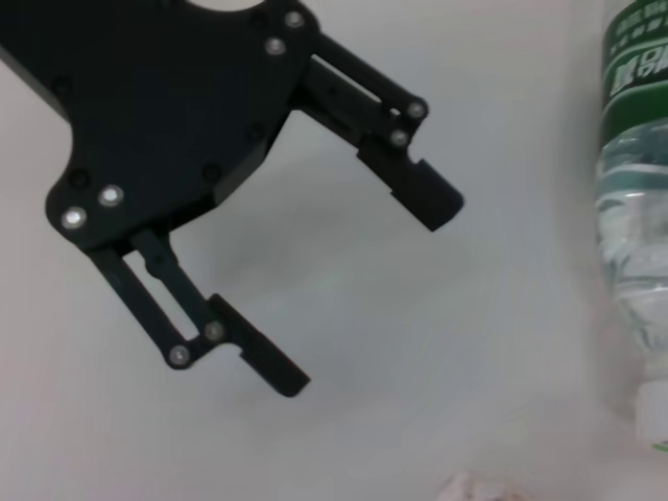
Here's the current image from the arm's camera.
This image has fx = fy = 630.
Q1. depth of the surface at column 306, row 193
A1. Roughly 25.9 cm.

Q2. depth of the surface at column 597, row 271
A2. Roughly 23.4 cm.

Q3. depth of the surface at column 292, row 136
A3. Roughly 27.1 cm.

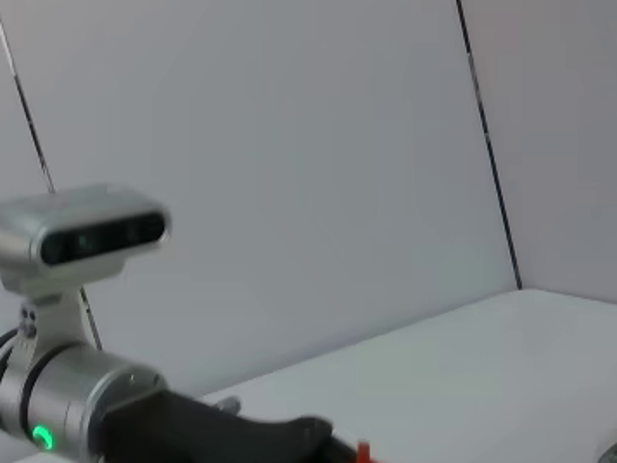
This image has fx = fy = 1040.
Q4. depth of the surface at column 11, row 95
A4. Roughly 85.1 cm.

Q5. depth of the surface at column 550, row 163
A5. Roughly 91.9 cm.

Q6. depth of the surface at column 52, row 330
A6. Roughly 51.7 cm.

